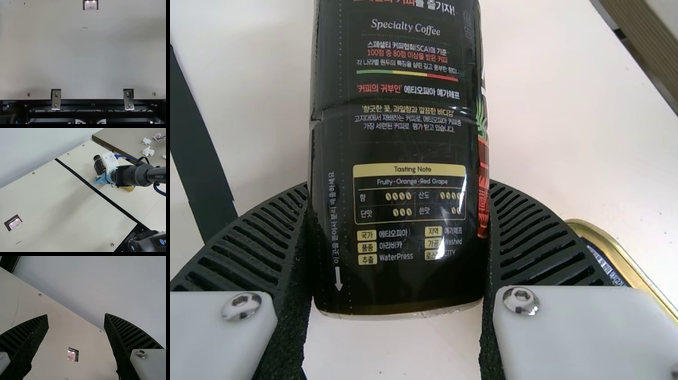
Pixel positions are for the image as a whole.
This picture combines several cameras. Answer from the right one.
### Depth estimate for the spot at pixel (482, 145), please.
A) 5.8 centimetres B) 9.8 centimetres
B

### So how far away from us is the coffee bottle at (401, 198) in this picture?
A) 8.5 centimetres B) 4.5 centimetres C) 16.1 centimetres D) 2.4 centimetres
A

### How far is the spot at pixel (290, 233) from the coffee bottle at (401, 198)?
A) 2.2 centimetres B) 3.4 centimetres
B

